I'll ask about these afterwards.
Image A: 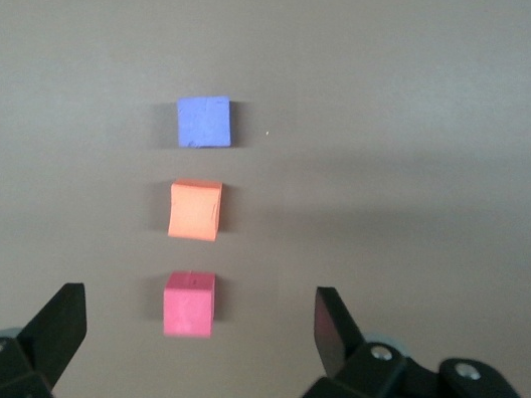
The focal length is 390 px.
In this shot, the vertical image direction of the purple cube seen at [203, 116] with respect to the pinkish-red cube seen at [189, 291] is up.
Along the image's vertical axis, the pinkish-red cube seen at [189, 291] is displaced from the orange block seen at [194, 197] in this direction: down.
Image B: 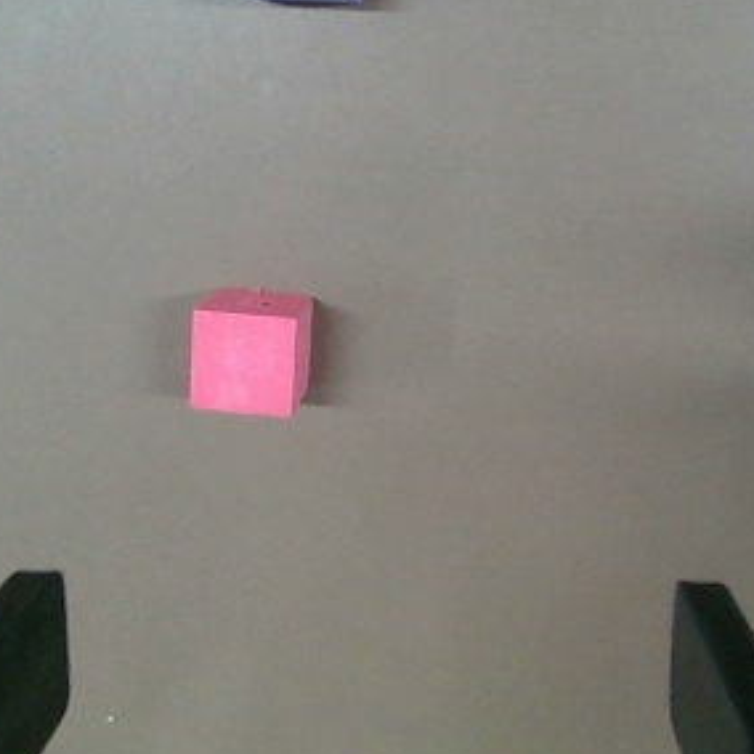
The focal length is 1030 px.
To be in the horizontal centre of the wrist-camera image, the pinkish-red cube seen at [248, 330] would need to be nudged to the right.
